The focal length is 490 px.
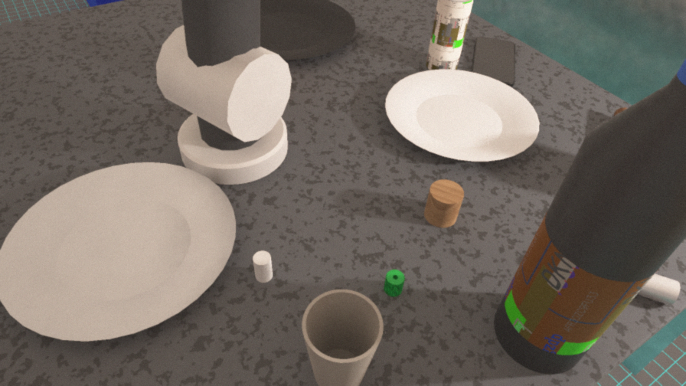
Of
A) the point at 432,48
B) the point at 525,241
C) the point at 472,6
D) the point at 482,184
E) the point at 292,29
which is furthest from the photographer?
the point at 472,6

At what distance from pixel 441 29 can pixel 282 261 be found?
46.1 cm

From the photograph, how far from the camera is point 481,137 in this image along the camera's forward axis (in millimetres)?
705

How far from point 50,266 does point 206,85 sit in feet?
0.833

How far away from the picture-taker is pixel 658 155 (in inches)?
11.52

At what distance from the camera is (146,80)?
776 millimetres

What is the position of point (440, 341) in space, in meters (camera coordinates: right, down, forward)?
(0.097, 0.147, 0.482)

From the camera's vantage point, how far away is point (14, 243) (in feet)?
1.715

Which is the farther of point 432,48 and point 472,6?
point 472,6

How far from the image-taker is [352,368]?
15.16 inches

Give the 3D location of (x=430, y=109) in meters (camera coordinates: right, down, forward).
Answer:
(0.135, -0.128, 0.747)

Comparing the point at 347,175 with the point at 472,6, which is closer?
the point at 347,175

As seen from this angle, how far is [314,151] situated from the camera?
0.674m

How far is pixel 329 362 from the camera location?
0.375m

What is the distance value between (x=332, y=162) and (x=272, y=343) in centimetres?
27.0

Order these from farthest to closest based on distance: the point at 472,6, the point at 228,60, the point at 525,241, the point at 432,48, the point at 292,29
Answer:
the point at 472,6, the point at 292,29, the point at 432,48, the point at 525,241, the point at 228,60

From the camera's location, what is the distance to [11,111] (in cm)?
70.6

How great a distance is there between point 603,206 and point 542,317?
134 mm

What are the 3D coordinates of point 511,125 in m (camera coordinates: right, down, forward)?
(0.250, -0.101, 0.722)

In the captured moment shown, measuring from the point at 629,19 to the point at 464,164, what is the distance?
0.551 metres

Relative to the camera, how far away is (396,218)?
593mm

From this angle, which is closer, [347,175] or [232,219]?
[232,219]

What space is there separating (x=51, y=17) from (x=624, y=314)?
3.394 ft
